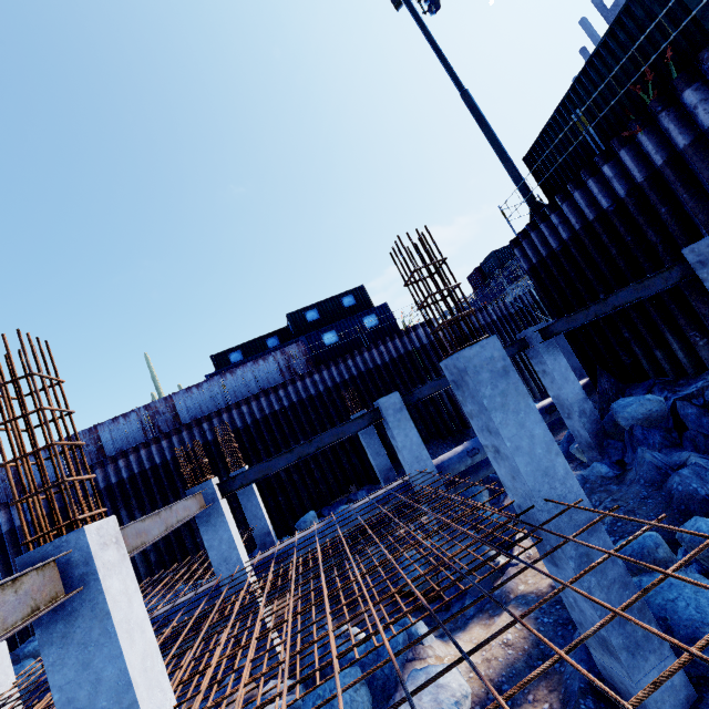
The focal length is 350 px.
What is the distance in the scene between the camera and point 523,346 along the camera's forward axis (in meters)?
10.5

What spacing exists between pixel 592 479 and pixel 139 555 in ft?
59.2

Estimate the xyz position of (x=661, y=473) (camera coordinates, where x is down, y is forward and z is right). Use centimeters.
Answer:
(242, 721, 625)

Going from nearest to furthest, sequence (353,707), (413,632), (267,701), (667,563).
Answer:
(267,701), (667,563), (353,707), (413,632)

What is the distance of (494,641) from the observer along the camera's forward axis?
620cm

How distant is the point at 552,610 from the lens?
6293mm

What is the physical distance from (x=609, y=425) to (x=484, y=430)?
24.6 ft

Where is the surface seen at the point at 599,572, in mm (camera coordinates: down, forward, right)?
(2480, 4039, 2796)

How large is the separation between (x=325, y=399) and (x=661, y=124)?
51.1 ft

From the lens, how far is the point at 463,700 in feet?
16.1

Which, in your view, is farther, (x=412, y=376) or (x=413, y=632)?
(x=412, y=376)

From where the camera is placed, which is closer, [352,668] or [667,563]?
[667,563]

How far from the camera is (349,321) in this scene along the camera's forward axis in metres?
22.6

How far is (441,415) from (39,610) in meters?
18.1

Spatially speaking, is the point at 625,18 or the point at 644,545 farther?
the point at 625,18

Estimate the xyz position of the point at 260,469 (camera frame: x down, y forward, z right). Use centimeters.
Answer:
(282, 871, -230)

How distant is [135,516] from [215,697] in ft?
34.5

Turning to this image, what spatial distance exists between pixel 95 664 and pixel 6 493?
21457mm

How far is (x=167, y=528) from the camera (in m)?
5.83

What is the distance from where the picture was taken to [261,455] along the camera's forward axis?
17594 millimetres

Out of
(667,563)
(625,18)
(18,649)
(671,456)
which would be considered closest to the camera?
(667,563)

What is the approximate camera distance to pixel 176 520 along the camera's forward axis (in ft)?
20.7

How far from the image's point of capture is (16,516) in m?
15.6
